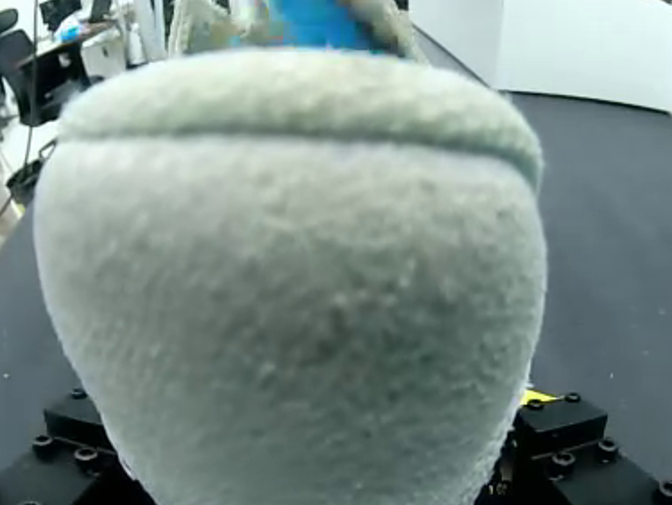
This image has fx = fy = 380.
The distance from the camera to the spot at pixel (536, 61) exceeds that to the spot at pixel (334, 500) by 25 centimetres.
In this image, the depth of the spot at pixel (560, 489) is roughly 5 centimetres.
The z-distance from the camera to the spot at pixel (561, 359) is 13 centimetres.
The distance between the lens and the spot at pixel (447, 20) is 41 centimetres.
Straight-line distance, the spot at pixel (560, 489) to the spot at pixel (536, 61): 37 centimetres.
